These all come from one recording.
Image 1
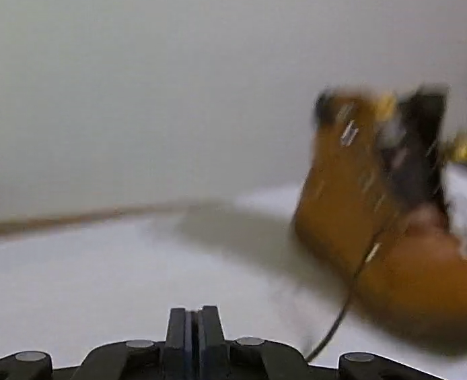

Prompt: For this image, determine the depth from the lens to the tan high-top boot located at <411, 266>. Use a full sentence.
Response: The tan high-top boot located at <411, 266> lies at roughly 0.40 m from the camera.

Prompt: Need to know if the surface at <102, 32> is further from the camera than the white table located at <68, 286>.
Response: Yep.

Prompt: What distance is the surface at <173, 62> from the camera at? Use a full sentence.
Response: The camera depth at the surface at <173, 62> is 1.67 m.

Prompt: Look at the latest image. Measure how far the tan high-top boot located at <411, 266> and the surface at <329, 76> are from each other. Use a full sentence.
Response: The distance from the tan high-top boot located at <411, 266> to the surface at <329, 76> is 1.58 m.

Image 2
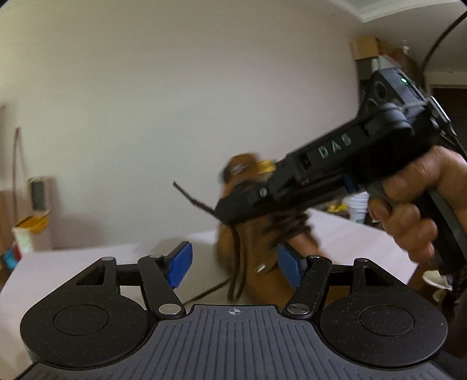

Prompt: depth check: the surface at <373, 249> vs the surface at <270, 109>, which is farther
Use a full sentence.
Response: Between the surface at <270, 109> and the surface at <373, 249>, the one that lies farther from the camera is the surface at <270, 109>.

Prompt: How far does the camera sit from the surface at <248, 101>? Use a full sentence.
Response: Along the camera's viewing axis, the surface at <248, 101> is 1.61 m out.

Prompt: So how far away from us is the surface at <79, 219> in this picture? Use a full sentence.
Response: The estimated depth of the surface at <79, 219> from the camera is 1.34 m.

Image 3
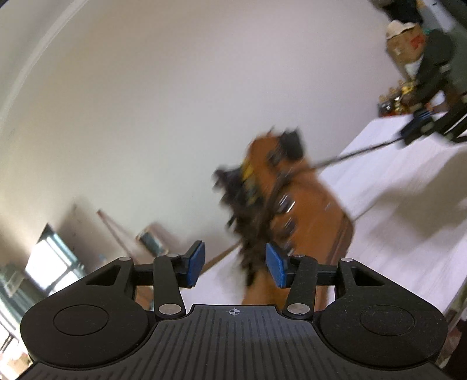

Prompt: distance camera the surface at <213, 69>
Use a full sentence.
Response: The surface at <213, 69> sits 1.35 m from the camera.

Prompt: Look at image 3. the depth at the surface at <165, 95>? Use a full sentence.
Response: Along the camera's viewing axis, the surface at <165, 95> is 1.40 m out.

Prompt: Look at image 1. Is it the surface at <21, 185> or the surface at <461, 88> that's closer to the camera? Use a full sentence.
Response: Checking the surface at <21, 185> against the surface at <461, 88>, the one with less depth is the surface at <21, 185>.

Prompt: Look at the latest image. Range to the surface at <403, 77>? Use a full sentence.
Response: The depth of the surface at <403, 77> is 1.33 m.

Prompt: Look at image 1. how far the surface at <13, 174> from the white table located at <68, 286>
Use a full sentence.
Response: As the crow flies, the surface at <13, 174> to the white table located at <68, 286> is 1.34 m.

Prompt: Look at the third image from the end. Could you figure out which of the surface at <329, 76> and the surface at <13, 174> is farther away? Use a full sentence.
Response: Measured from the camera, the farther of the surface at <329, 76> and the surface at <13, 174> is the surface at <329, 76>.

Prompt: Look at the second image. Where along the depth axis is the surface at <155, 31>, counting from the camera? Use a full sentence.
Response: The distance between the lens and the surface at <155, 31> is 1.24 m.

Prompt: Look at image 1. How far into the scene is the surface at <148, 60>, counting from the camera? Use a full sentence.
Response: The photo places the surface at <148, 60> at a depth of 1.64 m.

